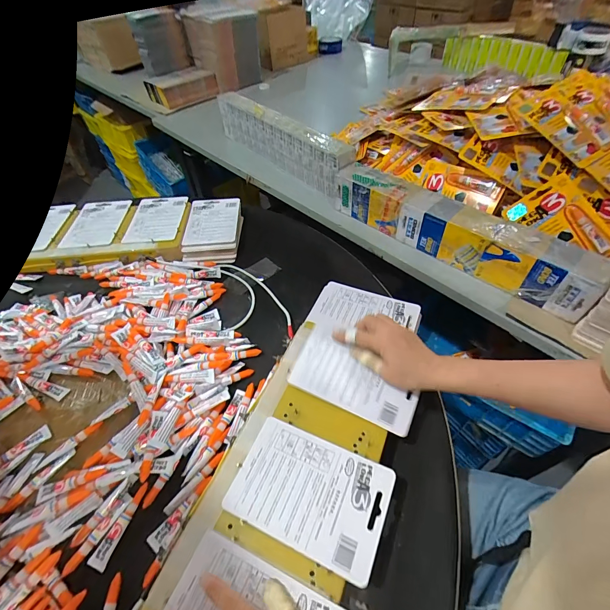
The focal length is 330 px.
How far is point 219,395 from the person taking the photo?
466mm

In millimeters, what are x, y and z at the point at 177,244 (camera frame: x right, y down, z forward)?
(-257, -121, 670)

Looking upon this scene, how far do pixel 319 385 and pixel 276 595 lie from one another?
0.214 m

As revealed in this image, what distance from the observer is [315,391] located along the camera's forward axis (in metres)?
0.437

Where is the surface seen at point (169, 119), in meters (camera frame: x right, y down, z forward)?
(-0.458, -0.628, 1.127)

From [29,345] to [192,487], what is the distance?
0.358m

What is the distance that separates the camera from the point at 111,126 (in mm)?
1744

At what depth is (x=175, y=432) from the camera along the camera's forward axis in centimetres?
44.4

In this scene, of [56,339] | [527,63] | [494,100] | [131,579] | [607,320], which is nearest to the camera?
[131,579]

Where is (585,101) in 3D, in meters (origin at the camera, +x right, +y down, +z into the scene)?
(0.538, -0.391, 0.639)

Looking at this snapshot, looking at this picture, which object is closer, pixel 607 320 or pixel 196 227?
pixel 607 320

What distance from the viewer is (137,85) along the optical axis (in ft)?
4.138

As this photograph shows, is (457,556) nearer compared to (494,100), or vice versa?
(457,556)

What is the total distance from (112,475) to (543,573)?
432 millimetres

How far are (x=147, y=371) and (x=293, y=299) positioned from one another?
0.274 meters

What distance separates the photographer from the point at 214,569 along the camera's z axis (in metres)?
0.323

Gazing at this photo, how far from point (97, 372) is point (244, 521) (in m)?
0.325

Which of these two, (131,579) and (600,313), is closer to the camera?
(131,579)

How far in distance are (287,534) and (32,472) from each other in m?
0.330

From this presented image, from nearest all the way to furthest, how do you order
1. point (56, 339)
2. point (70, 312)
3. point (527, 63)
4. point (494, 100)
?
point (56, 339), point (70, 312), point (494, 100), point (527, 63)

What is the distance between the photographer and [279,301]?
0.606 meters

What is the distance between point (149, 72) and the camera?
122.5 centimetres

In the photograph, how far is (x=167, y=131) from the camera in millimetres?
1120
